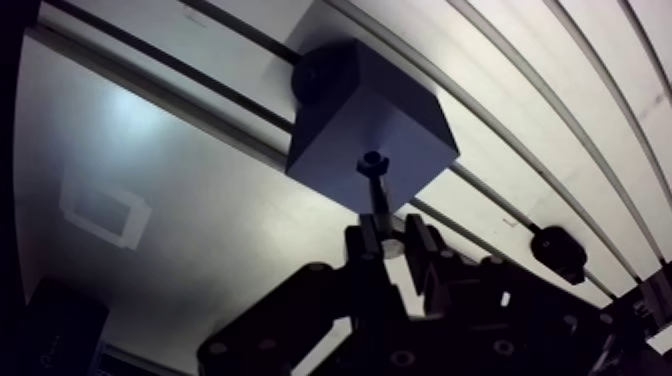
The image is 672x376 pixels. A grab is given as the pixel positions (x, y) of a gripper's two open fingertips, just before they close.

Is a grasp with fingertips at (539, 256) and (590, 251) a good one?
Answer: No

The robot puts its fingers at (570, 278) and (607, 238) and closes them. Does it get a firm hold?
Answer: No

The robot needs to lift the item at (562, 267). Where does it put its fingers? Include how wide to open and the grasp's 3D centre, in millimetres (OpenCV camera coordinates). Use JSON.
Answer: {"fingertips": [[542, 272], [590, 233]], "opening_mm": 76, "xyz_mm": [275, 70, 365]}

